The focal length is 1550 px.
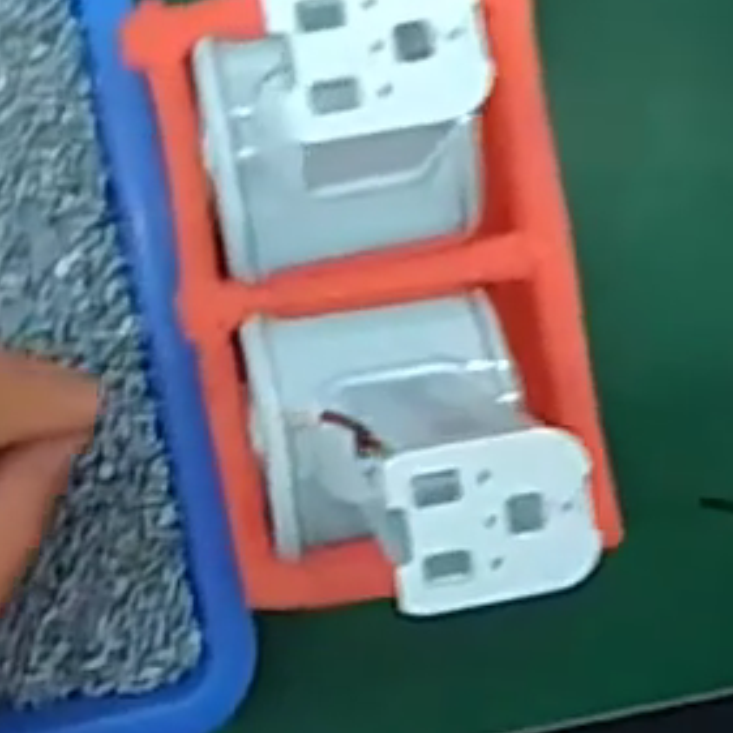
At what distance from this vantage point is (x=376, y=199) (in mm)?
334

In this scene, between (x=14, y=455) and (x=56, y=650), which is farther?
(x=56, y=650)

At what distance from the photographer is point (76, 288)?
387mm

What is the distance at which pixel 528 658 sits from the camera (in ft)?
1.317

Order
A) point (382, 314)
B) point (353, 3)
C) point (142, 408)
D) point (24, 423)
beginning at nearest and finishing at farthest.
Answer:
1. point (353, 3)
2. point (24, 423)
3. point (382, 314)
4. point (142, 408)

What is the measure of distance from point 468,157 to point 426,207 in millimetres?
14

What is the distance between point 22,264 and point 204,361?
61mm

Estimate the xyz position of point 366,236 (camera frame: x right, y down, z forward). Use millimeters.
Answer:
(0, -29, 339)

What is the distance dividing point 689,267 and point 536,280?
67mm

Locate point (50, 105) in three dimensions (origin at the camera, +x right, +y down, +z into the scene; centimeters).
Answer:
(-7.8, -6.4, 38.2)

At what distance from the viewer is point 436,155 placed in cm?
33.1

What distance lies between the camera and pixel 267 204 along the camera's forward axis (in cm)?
33.1

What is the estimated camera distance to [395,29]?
23.5cm

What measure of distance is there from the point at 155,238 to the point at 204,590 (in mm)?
86

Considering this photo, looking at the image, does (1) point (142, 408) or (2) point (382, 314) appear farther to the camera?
(1) point (142, 408)

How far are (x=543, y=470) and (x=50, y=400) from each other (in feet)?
0.402

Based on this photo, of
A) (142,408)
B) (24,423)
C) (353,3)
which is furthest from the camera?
(142,408)

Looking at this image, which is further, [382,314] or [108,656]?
[108,656]

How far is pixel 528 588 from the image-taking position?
0.804ft

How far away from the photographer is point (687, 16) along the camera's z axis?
408mm

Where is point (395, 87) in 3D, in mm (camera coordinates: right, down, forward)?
(4, -43, 234)

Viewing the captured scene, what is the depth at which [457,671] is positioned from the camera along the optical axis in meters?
0.399

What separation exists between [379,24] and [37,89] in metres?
0.169
